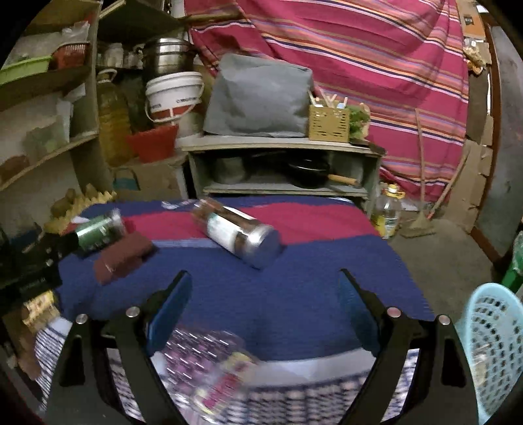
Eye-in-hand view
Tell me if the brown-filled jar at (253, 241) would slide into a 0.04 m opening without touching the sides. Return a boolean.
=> false
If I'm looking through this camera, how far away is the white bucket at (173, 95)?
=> 73.2 cm
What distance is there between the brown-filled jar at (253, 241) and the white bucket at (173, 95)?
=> 85.4 cm
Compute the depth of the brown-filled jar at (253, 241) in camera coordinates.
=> 23.7 cm
